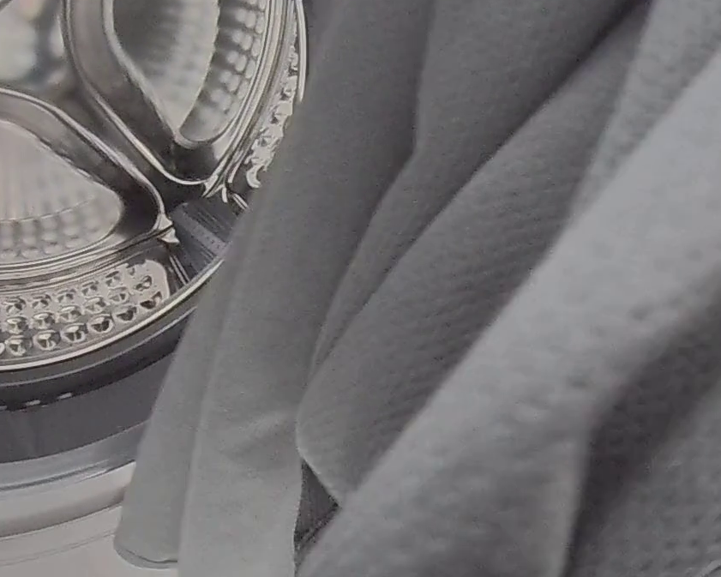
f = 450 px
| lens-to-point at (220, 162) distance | 508 millimetres |
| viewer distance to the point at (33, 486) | 204 millimetres |
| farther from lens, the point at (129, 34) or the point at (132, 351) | the point at (129, 34) |
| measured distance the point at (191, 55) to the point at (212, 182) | 148 millimetres |
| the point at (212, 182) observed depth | 509 millimetres |
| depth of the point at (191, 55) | 409 millimetres |
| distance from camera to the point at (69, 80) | 337 millimetres |
